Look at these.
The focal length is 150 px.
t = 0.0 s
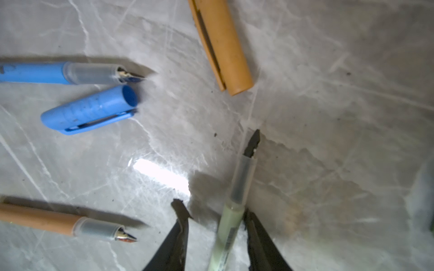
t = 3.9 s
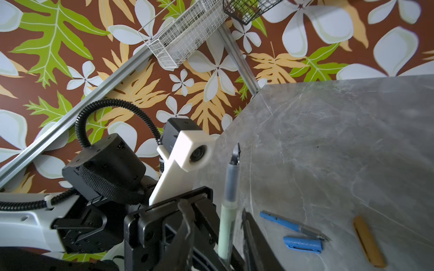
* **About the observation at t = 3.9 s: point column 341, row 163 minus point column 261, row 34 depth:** -235 mm
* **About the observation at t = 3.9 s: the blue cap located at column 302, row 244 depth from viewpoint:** 248 mm
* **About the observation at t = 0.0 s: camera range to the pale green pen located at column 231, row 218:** 89 mm
